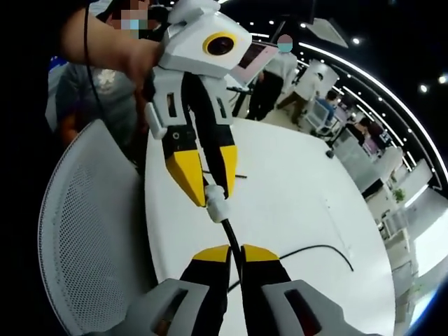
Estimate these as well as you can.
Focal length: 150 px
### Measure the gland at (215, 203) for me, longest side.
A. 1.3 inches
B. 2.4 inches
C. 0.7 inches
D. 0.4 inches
A

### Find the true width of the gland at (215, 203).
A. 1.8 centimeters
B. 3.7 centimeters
A

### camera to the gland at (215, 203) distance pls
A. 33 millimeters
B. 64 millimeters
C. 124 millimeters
C

